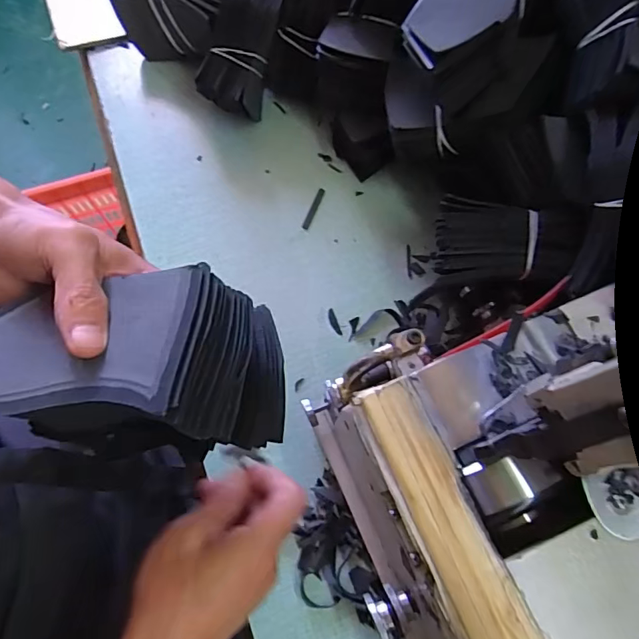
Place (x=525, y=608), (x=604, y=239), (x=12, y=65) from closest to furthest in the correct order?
(x=525, y=608) → (x=604, y=239) → (x=12, y=65)

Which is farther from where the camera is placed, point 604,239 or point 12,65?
point 12,65

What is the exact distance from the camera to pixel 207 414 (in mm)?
204

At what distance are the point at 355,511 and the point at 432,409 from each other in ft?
0.49

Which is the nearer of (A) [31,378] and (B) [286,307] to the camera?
(A) [31,378]

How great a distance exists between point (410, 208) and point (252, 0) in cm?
26.5

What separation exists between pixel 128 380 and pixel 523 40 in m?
0.42

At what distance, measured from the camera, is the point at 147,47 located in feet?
1.88

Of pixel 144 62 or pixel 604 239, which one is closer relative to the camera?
pixel 604 239

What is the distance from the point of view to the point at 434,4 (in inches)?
15.17

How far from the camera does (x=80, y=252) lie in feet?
0.76

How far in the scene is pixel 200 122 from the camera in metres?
0.56

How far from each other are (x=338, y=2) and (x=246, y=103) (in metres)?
0.13

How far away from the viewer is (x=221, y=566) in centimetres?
26.3

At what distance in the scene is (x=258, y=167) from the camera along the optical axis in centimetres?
54.0

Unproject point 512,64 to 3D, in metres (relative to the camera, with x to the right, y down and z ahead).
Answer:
(0.161, -0.212, 0.396)

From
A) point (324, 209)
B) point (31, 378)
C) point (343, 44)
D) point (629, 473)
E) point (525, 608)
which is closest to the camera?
point (31, 378)

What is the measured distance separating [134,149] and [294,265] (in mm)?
231

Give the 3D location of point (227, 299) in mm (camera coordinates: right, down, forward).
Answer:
(-44, -10, 231)

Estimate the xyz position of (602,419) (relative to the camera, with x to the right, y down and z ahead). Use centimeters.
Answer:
(11.6, 4.1, 19.6)

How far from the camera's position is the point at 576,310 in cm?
33.0

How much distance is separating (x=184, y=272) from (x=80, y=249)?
51 millimetres

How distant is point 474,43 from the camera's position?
35.8 cm
